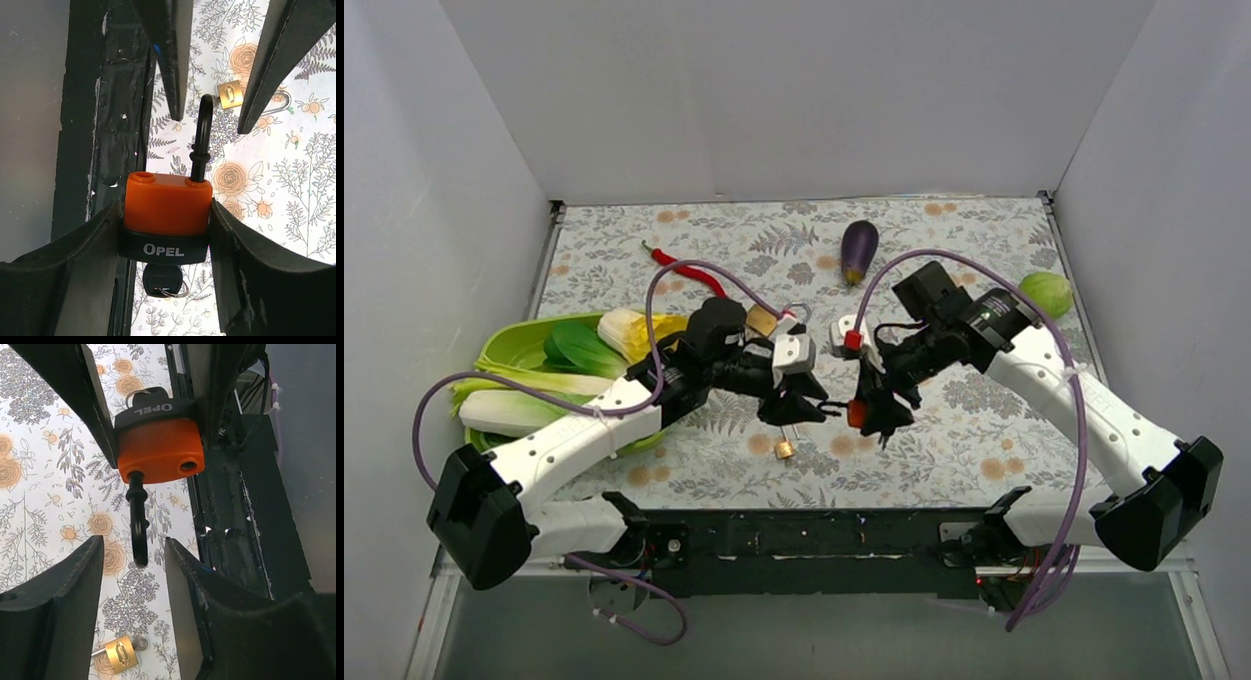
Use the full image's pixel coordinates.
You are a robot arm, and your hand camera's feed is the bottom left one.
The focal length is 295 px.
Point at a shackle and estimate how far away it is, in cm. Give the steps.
Pixel: (139, 523)
Edges: (135, 471), (140, 567)
Apparent span = √((140 − 135)² + (567 − 471)²) = 96 px
Actual span ≈ 4.5 cm
Distance from the camera = focal length × actual span ÷ apparent span = 295 × 4.5 ÷ 96 = 13.8 cm
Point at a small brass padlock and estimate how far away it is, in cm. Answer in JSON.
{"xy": [118, 654], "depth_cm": 29.5}
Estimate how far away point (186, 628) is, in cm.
8.8
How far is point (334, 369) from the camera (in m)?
0.49
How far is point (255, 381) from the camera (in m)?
0.46
